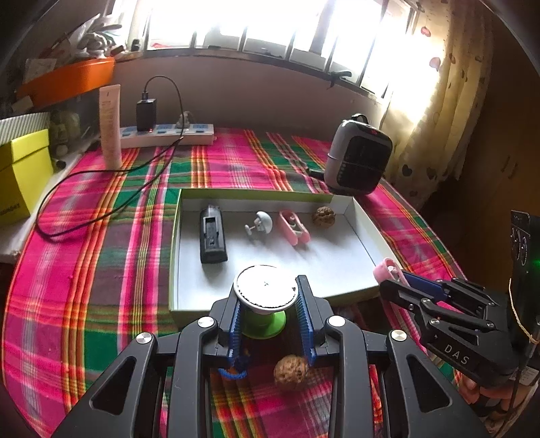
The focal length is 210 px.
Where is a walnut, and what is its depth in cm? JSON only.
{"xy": [323, 218], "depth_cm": 26.3}
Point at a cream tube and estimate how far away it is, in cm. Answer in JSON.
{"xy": [111, 142], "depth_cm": 24.0}
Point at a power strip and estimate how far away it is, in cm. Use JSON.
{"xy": [199, 132], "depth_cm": 37.7}
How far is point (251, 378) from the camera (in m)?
0.132
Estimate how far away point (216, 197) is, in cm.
23.9
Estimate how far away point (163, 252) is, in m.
0.195
